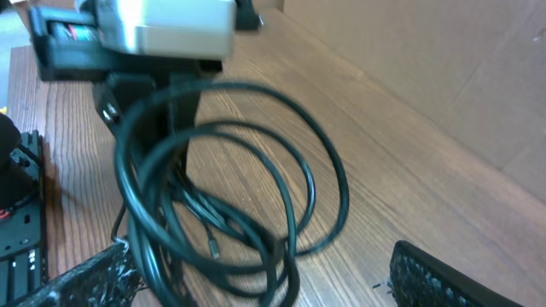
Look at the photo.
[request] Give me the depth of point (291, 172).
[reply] It's 50 cm away.
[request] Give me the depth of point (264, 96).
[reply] It's 64 cm away.
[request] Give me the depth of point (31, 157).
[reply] It's 44 cm away.
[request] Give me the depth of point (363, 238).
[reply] It's 42 cm away.
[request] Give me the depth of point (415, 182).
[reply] It's 50 cm away.
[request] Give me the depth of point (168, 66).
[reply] It's 14 cm away.
